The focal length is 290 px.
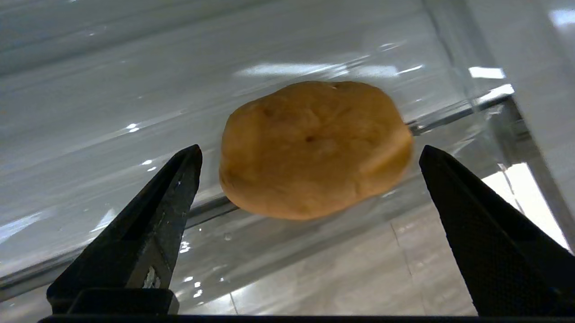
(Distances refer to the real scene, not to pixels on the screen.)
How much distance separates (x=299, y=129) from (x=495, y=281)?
81 mm

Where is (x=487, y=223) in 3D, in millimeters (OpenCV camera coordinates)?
(55, 17, 80)

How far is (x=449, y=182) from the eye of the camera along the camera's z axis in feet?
0.327

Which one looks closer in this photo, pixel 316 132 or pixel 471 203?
pixel 471 203

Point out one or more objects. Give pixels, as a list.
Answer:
- brown potato [315, 147]

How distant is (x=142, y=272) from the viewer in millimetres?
70

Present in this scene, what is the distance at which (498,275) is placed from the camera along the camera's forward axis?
0.248 feet

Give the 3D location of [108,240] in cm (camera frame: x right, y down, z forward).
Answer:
(-4.5, 2.0, 7.2)

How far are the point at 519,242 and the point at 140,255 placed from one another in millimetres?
94

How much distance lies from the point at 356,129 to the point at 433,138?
12.2 cm

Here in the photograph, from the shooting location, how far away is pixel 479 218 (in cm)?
8.4

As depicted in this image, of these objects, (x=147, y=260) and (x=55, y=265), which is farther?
(x=55, y=265)

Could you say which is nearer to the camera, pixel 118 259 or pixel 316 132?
pixel 118 259

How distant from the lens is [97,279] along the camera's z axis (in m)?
0.062

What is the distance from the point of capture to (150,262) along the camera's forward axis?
0.243 ft

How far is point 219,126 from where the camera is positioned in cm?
18.2

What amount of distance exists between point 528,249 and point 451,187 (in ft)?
0.104

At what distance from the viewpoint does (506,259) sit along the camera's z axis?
7.3 cm
